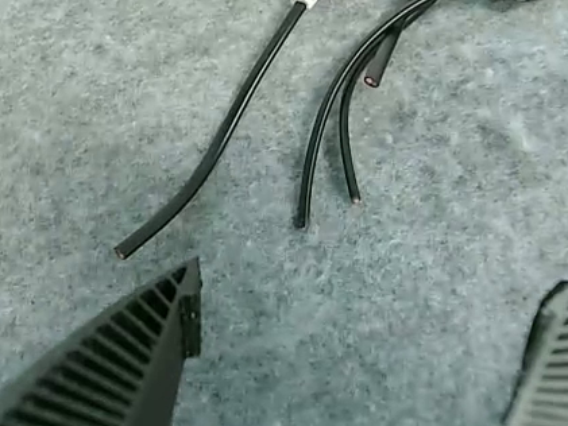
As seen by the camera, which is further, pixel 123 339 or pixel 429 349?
pixel 429 349

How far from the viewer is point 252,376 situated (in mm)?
190

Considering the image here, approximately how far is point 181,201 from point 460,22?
0.13 meters

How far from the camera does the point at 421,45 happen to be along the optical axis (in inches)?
9.31

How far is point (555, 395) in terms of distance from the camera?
0.09 meters

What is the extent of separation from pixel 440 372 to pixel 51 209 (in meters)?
0.15

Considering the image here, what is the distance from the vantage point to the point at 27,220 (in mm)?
226

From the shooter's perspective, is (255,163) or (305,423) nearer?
(305,423)

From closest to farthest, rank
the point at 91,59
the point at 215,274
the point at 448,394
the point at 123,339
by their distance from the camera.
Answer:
the point at 123,339 < the point at 448,394 < the point at 215,274 < the point at 91,59

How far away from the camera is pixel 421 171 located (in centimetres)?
21.3

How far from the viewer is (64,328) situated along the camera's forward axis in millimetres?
205

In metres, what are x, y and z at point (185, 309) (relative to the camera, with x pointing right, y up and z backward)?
(-0.019, -0.019, -0.118)

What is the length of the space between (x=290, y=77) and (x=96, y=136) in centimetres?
8.1

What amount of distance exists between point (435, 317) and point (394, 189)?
0.148 feet

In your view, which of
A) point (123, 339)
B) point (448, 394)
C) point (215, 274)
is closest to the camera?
point (123, 339)

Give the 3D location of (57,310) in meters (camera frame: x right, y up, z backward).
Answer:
(-0.079, -0.034, -0.208)

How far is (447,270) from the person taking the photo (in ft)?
0.65

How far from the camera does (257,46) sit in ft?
0.81

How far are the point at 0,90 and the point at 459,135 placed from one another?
0.628 ft

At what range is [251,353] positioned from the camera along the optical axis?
193 millimetres

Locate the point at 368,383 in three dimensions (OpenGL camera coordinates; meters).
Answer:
(0.025, -0.050, -0.186)

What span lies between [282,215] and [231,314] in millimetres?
39

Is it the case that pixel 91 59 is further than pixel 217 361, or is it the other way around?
pixel 91 59
